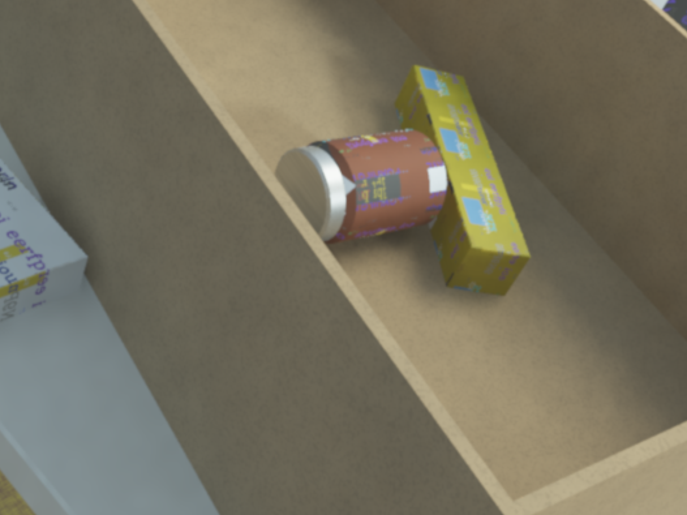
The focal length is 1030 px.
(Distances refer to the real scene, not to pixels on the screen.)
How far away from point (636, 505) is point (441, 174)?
0.283 metres

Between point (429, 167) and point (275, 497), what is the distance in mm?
280

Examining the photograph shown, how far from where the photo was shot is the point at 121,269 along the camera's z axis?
54.8cm

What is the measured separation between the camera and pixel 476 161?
0.736 metres

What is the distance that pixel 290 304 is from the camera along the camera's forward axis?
0.428 meters

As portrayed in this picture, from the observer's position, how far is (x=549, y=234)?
2.548ft

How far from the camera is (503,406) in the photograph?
62.9 centimetres

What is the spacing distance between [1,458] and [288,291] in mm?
188

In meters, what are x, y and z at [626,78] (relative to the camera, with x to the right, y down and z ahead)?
(0.205, -0.130, 0.744)

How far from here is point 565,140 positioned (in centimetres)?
79.8

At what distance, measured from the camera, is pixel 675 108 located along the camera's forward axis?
2.351 ft

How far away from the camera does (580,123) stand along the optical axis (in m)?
0.783

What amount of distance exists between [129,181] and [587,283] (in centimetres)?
36.9

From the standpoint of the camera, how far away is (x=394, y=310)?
65.4 centimetres

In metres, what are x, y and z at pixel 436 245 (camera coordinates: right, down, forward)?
(0.064, -0.008, 0.713)

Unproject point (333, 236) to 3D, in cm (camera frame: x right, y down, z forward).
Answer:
(-0.7, -1.3, 64.8)
